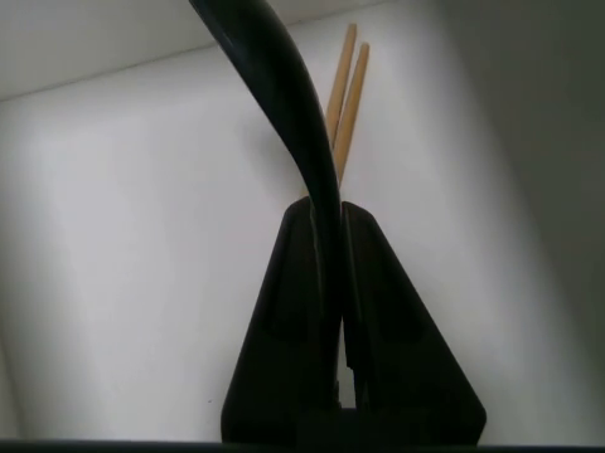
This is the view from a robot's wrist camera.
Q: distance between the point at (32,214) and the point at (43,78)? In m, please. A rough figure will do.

It comes to 0.06 m.

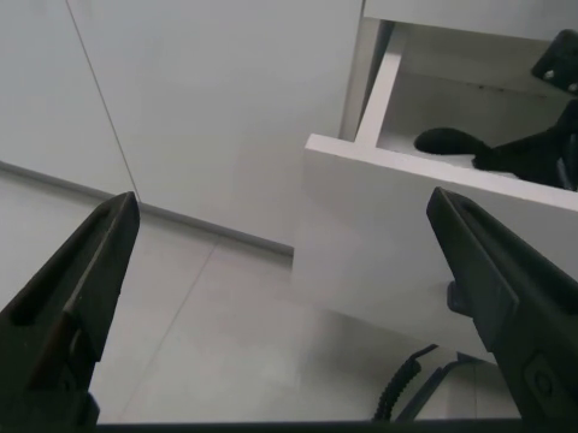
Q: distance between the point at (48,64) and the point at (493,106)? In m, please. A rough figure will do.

It comes to 0.68 m.

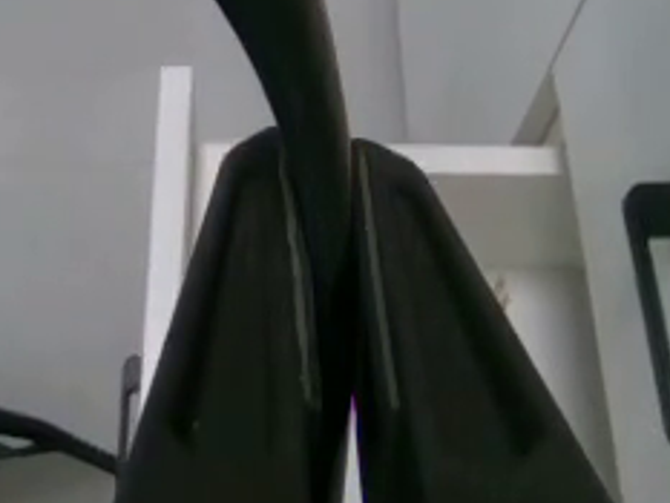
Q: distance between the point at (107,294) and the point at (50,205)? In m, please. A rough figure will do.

It comes to 0.15 m.

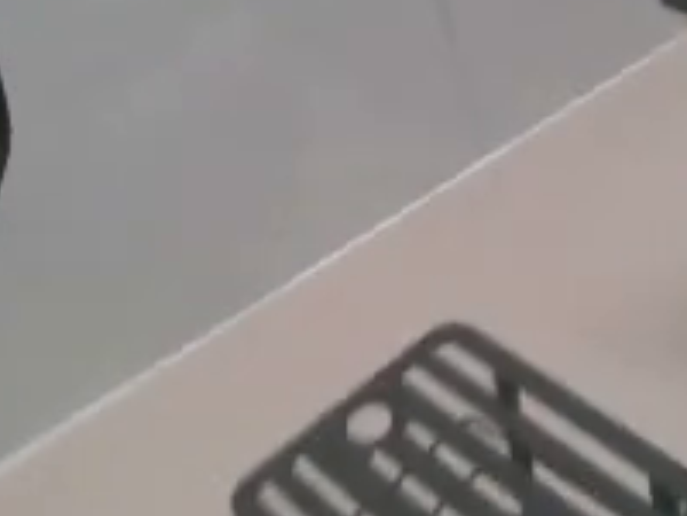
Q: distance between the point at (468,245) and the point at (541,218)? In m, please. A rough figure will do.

It comes to 0.06 m.

